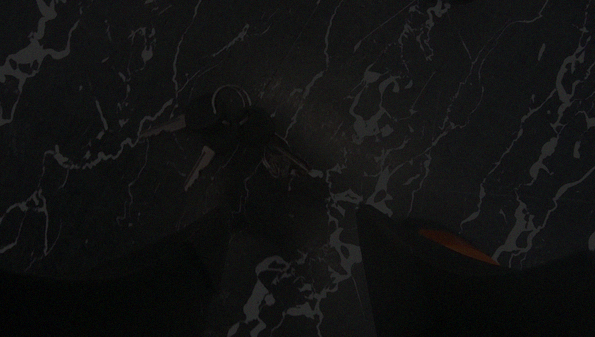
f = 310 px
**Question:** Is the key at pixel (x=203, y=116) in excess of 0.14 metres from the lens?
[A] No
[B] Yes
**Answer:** [B] Yes

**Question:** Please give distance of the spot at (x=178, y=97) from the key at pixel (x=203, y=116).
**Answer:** 0.019 metres

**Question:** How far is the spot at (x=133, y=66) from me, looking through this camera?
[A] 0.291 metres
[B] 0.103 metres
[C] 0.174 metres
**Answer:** [C] 0.174 metres

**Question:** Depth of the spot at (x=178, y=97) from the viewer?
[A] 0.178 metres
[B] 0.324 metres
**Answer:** [A] 0.178 metres

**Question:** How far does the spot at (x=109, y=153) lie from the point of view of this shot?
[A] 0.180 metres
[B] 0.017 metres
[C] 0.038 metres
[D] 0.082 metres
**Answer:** [A] 0.180 metres

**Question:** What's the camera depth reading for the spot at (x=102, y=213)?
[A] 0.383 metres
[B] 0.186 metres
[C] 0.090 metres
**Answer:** [B] 0.186 metres

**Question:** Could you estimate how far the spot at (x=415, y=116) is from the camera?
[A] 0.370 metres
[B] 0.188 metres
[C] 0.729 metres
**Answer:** [B] 0.188 metres

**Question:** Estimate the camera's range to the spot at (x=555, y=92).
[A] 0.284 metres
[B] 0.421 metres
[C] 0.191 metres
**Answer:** [C] 0.191 metres

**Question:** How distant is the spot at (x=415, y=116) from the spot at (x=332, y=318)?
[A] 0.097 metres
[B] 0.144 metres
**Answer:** [B] 0.144 metres

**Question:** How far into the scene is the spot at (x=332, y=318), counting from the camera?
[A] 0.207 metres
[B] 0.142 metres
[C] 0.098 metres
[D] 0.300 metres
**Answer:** [A] 0.207 metres

